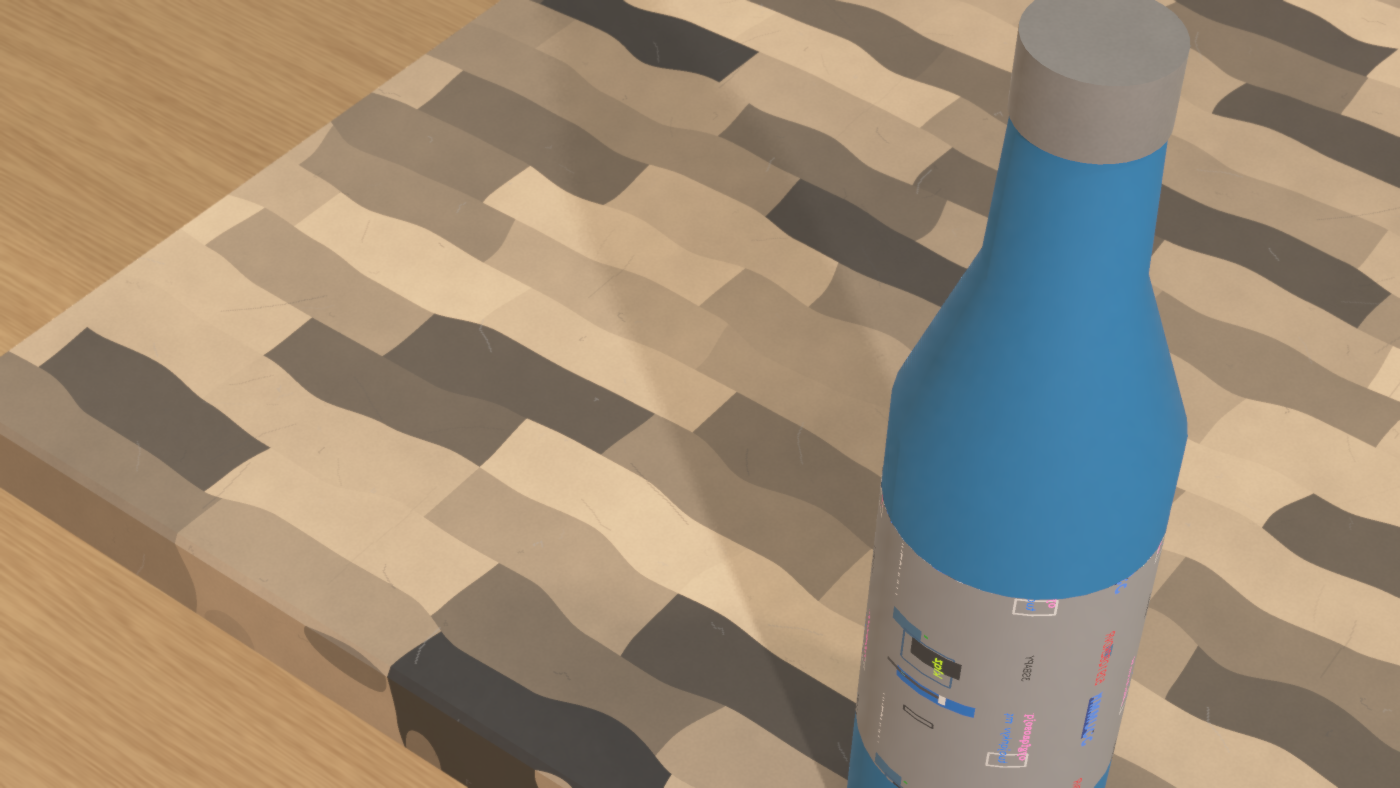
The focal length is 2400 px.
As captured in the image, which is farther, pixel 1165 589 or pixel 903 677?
pixel 1165 589

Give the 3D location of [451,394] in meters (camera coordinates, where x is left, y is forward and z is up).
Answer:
(0.071, 0.682, 0.000)

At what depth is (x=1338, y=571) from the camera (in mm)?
642

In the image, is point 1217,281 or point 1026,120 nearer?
point 1026,120

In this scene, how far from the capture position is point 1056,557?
471 millimetres

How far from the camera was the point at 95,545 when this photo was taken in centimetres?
67.3

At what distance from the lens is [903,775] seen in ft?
1.75

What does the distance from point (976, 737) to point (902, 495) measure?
0.06 m

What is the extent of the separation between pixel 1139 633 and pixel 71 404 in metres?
0.32

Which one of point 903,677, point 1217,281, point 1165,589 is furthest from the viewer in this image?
point 1217,281

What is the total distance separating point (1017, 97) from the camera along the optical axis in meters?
0.42

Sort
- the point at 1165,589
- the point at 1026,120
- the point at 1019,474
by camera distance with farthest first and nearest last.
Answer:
the point at 1165,589, the point at 1019,474, the point at 1026,120

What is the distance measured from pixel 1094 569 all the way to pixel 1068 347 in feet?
0.17

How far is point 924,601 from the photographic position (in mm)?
494

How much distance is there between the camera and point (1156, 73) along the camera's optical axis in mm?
413

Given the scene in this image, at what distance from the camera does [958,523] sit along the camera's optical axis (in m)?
0.47

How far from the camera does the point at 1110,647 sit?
1.639ft

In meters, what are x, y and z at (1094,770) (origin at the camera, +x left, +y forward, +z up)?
(-0.088, 0.534, -0.084)

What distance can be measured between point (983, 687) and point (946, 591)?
0.088ft

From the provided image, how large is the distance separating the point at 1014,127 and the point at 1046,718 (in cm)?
14.0

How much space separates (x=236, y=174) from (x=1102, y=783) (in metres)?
1.29

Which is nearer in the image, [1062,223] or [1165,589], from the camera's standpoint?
[1062,223]

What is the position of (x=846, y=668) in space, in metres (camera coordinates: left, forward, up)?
(-0.037, 0.614, -0.070)
